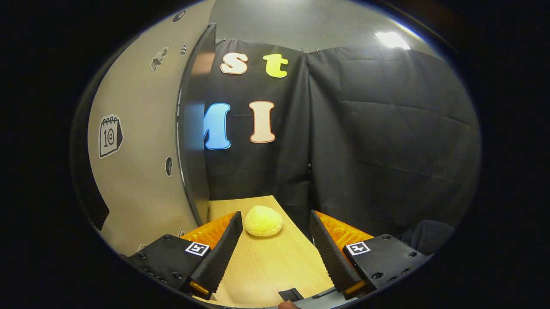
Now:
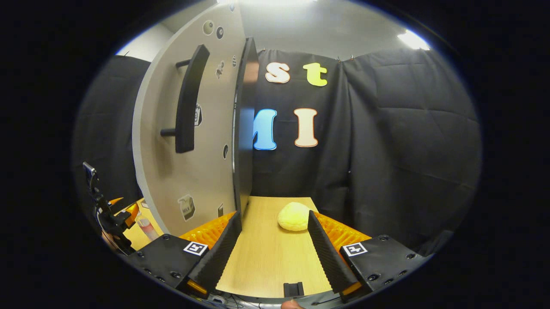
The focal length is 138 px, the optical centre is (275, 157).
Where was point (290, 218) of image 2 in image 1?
[258, 224]
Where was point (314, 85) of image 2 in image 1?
[272, 77]
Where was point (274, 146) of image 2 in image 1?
[228, 145]
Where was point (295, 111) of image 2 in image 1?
[251, 105]
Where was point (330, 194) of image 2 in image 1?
[292, 189]
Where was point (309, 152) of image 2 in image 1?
[266, 148]
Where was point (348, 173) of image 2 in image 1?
[309, 166]
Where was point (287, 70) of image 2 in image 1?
[245, 61]
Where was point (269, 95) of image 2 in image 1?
[222, 88]
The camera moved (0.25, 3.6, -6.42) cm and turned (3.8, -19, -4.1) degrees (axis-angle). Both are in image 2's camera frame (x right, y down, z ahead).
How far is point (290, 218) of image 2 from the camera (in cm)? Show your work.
Match in image 1: (258, 224)
Lens distortion: too large to triangulate
Depth ≈ 49.9 cm
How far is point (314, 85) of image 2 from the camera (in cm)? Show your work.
Match in image 1: (272, 77)
Lens distortion: too large to triangulate
Depth ≈ 85.1 cm
